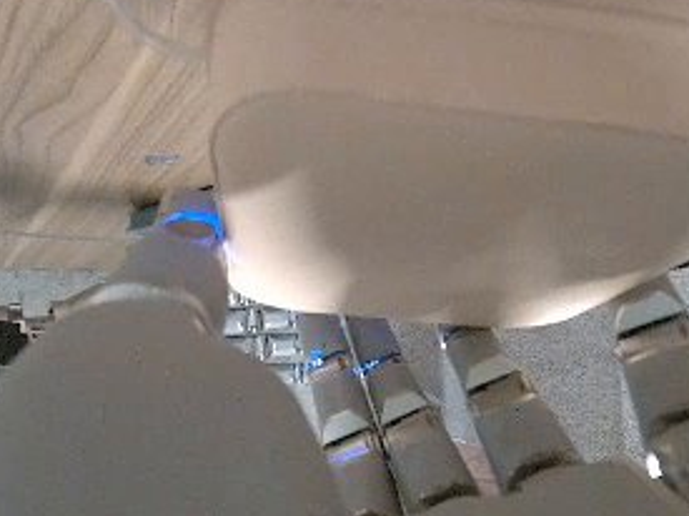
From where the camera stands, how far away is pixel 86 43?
225 millimetres

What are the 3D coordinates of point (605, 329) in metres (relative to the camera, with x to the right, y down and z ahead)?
(0.244, 0.065, 0.538)

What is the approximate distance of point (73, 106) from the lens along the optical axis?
276mm

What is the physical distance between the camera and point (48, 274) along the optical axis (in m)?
0.72

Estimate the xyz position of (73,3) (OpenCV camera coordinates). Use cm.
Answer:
(-9.4, -7.9, 20.2)

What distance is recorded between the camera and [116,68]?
0.24 metres

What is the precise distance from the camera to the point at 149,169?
36.9cm

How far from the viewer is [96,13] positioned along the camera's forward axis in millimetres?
207

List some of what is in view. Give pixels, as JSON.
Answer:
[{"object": "box", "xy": [509, 108]}]

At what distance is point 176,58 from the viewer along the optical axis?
24.0 centimetres

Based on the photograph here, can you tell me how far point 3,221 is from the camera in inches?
18.53
